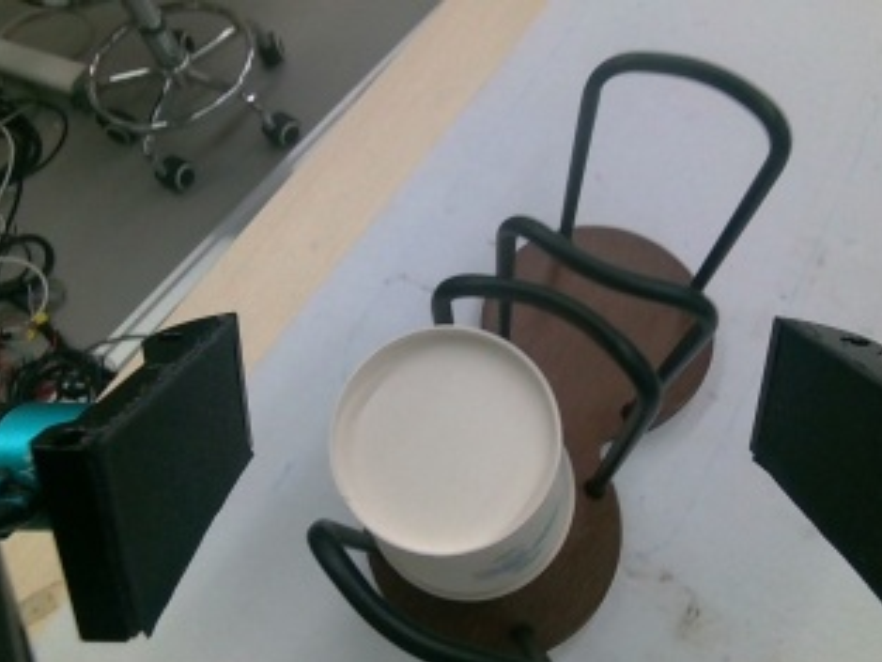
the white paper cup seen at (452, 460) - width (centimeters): 5
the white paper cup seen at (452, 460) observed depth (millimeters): 141
